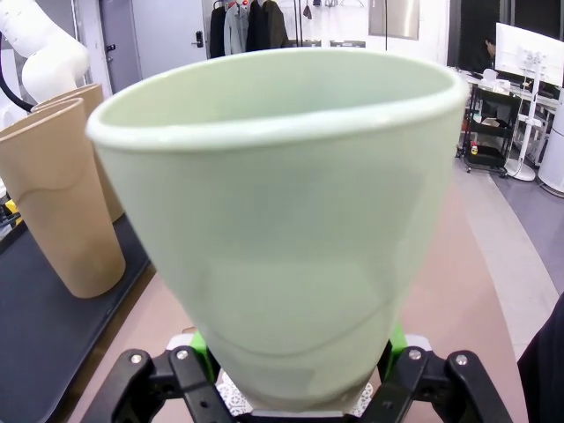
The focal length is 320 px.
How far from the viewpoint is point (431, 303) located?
22.7 centimetres

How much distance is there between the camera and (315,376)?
0.09 m

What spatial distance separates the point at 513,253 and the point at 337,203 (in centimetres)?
196.5

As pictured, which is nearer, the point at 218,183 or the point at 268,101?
the point at 218,183

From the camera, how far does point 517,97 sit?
1.91m

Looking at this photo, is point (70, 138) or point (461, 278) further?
point (461, 278)

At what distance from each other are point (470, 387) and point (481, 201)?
2.30 meters

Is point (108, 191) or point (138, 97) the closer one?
point (138, 97)

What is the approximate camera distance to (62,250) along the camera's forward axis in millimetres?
207

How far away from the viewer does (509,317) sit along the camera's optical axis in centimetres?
114.9

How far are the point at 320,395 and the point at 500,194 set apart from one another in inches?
99.11

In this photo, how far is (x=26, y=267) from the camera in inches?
10.89

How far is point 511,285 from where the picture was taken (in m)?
1.30

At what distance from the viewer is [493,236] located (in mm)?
1620

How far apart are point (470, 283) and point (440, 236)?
0.221 feet

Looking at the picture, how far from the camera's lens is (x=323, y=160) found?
4.3 cm

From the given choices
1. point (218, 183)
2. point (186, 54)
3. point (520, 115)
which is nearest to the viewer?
point (218, 183)

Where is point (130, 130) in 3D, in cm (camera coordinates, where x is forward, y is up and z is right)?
(4.5, 1.5, -2.4)

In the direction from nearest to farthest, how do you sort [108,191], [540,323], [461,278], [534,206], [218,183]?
[218,183] → [461,278] → [108,191] → [540,323] → [534,206]

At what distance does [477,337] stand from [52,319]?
1.156 feet

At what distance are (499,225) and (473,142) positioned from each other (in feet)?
2.93

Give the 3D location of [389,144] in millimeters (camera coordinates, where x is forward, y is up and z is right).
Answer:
(44, 11, 15)

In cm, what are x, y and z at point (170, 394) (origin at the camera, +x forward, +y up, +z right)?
(9.0, -5.8, -3.8)
